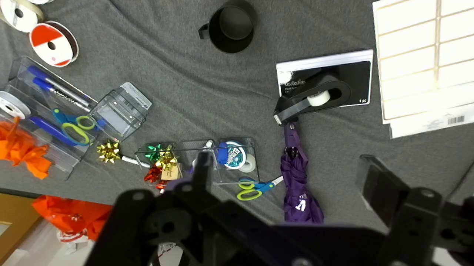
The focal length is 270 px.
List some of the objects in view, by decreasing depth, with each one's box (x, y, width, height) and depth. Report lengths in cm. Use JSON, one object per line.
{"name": "orange plastic bag", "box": [32, 195, 80, 46], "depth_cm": 144.1}
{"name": "blue and green scissors", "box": [237, 176, 46, 25], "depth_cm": 84.6}
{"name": "shiny gift bow", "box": [97, 140, 24, 23], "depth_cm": 80.3}
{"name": "purple folded umbrella", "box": [281, 123, 43, 101], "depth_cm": 80.2}
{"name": "clear plastic organizer tray", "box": [0, 57, 100, 123], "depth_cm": 74.9}
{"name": "blue and green scissors", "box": [53, 108, 43, 38], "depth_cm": 74.2}
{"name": "blue pen", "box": [29, 116, 48, 30], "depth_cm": 74.2}
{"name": "clear plastic organizer tray", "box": [135, 137, 125, 48], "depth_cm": 73.8}
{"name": "blue pen", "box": [33, 77, 57, 36], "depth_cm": 70.2}
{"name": "orange ribbon bow", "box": [0, 117, 51, 63], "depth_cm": 68.9}
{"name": "ribbon spool", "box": [30, 21, 49, 46], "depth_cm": 63.7}
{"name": "black photo album package", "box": [276, 50, 97, 57], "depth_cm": 57.8}
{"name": "black mug", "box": [198, 0, 58, 54], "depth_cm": 56.2}
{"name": "black tape dispenser", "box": [273, 72, 78, 54], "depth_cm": 54.8}

